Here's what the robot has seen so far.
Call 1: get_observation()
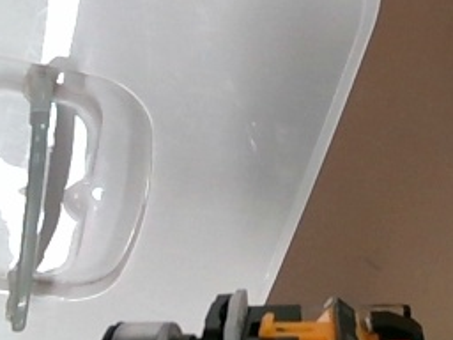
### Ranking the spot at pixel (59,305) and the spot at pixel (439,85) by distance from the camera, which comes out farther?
the spot at pixel (439,85)

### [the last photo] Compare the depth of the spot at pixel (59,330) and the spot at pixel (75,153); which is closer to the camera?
the spot at pixel (75,153)

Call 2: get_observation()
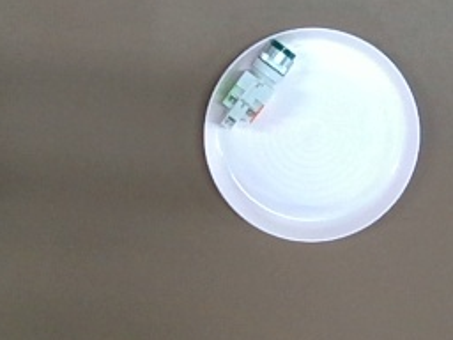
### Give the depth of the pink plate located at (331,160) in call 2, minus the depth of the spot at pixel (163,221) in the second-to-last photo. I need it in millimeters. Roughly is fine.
283 millimeters

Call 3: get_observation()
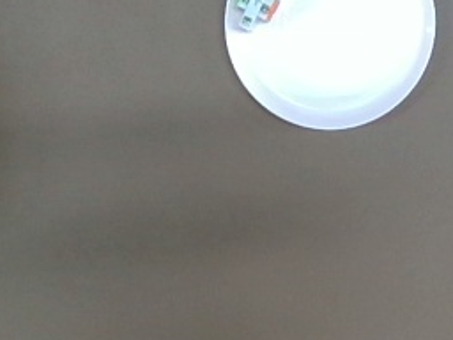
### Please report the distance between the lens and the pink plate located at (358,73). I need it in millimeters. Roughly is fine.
608 millimeters

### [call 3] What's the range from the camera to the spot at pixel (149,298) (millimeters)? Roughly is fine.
689 millimeters

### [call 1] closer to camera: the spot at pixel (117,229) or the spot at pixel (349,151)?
the spot at pixel (117,229)

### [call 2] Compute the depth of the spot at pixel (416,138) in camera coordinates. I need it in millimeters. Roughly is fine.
580 millimeters

